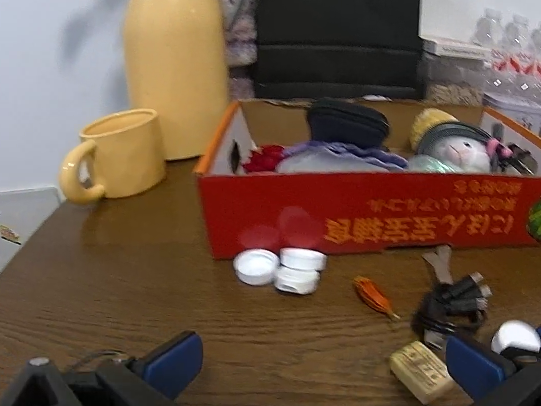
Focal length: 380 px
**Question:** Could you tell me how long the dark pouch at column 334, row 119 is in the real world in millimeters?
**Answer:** 69 millimetres

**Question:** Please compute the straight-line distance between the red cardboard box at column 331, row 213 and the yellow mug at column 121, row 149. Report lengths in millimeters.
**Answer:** 240 millimetres

